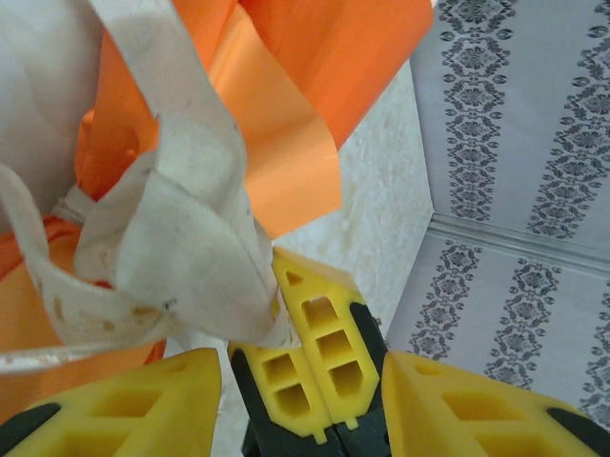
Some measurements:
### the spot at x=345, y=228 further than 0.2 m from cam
yes

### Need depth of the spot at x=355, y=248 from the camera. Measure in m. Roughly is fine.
0.45

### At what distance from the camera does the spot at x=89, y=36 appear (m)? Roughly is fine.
0.15

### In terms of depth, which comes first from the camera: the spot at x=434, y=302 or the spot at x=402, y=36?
spot at x=402, y=36

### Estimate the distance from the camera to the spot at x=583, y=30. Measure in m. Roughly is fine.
0.35

